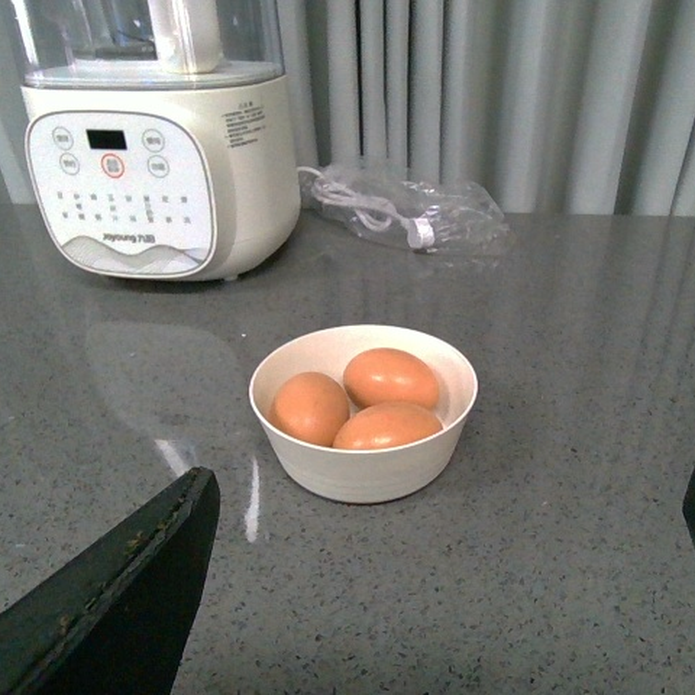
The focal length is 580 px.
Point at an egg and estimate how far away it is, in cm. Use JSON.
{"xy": [394, 423], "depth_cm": 27.8}
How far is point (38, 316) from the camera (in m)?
0.47
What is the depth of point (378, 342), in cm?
34.9
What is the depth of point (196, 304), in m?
0.49
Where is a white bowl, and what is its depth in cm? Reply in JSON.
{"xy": [384, 474], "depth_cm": 26.9}
